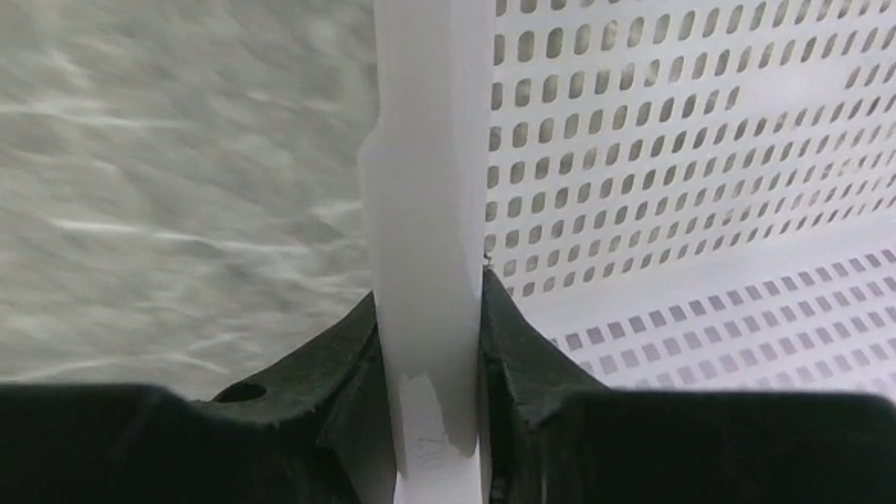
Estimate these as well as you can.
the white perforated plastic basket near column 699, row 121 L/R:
right
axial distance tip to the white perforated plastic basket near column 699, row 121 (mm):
100
